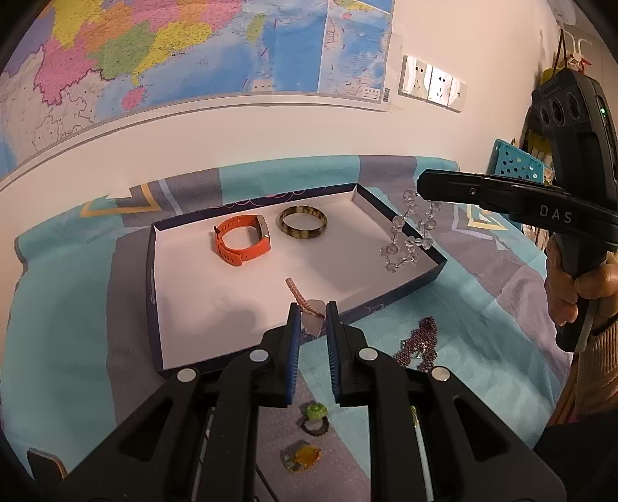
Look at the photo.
In camera coordinates, the pale pendant at column 309, row 315 has a depth of 126 millimeters.
The direct distance between the point at column 215, row 164 and the dark blue tray at column 150, row 278 works out to 210 millimeters.
The pale pendant at column 309, row 315 lies at a distance from the point at column 157, row 88 of about 329 millimeters.
The distance between the lens and the dark blue tray at column 150, row 278 is 183 millimeters.
